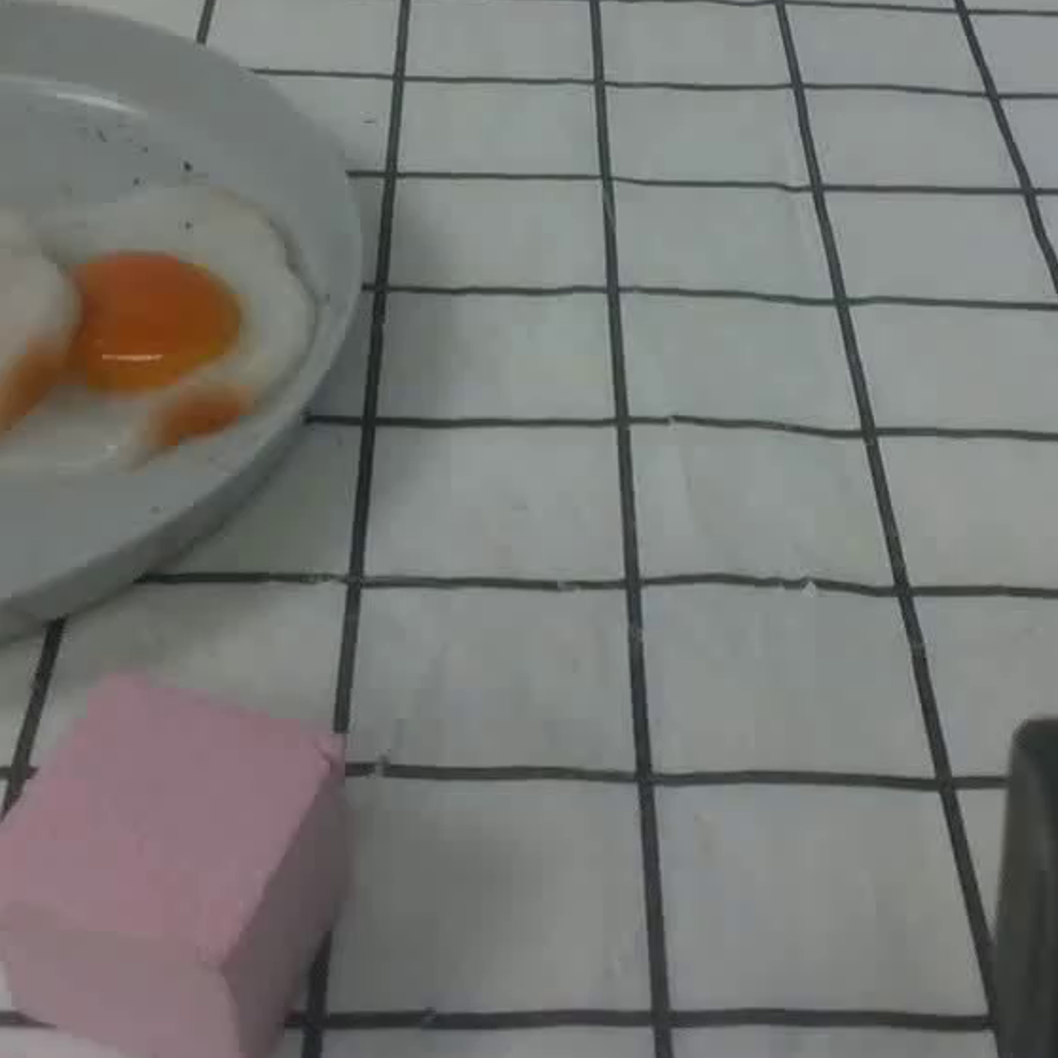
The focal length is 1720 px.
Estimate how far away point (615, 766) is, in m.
0.267
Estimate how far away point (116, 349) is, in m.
0.318
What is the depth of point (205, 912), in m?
0.210
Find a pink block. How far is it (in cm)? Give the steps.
Position in the image: (167, 857)
Opposite edges: (11, 809), (326, 930)
Apparent span = √((326 − 11)² + (930 − 809)²) = 337 px
Actual span ≈ 4.6 cm
Distance from the camera = focal length × actual span ÷ apparent span = 1720 × 4.6 ÷ 337 = 23.5 cm
